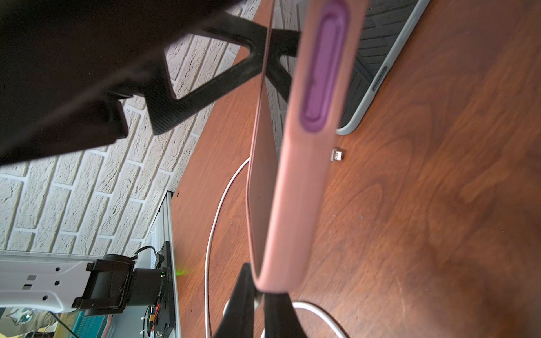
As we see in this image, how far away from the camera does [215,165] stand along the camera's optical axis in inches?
16.25

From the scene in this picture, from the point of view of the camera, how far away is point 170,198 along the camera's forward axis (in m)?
0.649

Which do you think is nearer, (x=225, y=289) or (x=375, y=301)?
(x=375, y=301)

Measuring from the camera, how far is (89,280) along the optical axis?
12.74 inches

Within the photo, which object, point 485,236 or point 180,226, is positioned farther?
point 180,226

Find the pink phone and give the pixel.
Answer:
(296, 190)

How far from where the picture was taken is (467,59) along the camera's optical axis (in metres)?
0.127

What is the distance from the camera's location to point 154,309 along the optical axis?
1.309 ft

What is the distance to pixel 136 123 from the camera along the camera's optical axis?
1.782ft

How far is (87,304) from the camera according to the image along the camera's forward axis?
0.310m

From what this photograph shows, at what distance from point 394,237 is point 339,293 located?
5.7 centimetres

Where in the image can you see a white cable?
(319, 313)

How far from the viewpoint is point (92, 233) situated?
605 mm

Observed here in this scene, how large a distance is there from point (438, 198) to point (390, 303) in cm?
6.8

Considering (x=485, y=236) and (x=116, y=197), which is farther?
(x=116, y=197)

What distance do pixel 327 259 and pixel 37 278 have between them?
1.358ft

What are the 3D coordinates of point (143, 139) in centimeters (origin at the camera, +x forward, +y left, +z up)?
(56.7, 35.4, 7.4)

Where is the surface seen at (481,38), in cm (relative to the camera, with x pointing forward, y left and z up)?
(12.4, -14.5, 7.8)

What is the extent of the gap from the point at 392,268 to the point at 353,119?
0.114 metres
